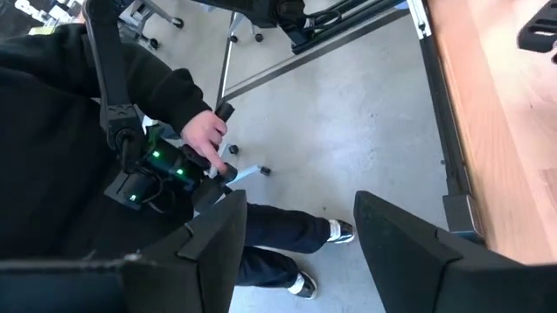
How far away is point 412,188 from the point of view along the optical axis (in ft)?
4.018

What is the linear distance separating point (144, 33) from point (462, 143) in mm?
4673

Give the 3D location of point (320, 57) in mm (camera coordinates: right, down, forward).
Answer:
(277, -656, 1876)

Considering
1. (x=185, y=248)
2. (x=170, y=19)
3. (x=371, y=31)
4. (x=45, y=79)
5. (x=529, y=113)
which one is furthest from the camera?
(x=170, y=19)

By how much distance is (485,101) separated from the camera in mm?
390

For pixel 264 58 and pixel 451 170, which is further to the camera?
pixel 264 58

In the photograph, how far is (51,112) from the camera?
423 mm

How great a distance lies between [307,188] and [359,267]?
0.489 meters

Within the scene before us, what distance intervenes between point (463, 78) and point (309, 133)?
1276 mm

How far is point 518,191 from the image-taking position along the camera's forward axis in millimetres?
334

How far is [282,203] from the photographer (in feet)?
5.324

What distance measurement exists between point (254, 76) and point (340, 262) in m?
1.569

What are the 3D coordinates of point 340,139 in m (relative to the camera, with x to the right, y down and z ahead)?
(0.335, -0.092, 1.541)

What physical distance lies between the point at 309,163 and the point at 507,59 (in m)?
1.240

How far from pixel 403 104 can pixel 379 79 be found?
21.7 centimetres

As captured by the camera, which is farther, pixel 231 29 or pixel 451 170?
pixel 231 29

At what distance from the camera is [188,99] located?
1.527ft

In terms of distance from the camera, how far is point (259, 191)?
1.777 m

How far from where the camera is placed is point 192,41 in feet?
10.909

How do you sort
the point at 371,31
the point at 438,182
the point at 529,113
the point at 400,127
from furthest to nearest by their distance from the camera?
the point at 371,31, the point at 400,127, the point at 438,182, the point at 529,113

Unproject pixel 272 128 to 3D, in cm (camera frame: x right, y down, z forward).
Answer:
(-4.1, -18.5, 191.2)

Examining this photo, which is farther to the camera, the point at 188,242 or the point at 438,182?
the point at 438,182

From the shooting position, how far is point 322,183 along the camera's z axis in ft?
4.967
